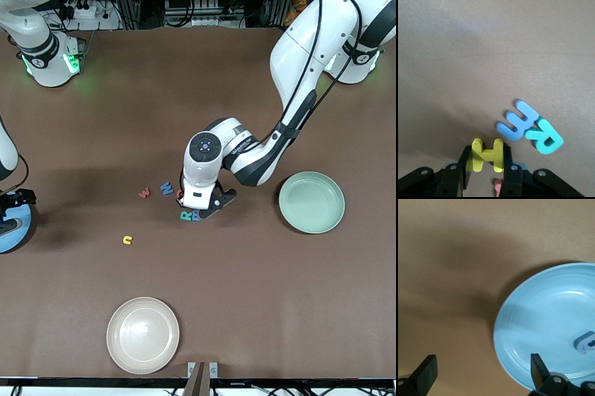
Laterally, the bright blue round plate near column 543, row 321 lies away from the gripper tips by 3.1 inches right.
The estimated depth of the bright blue round plate near column 543, row 321 from the camera is 8.5 inches.
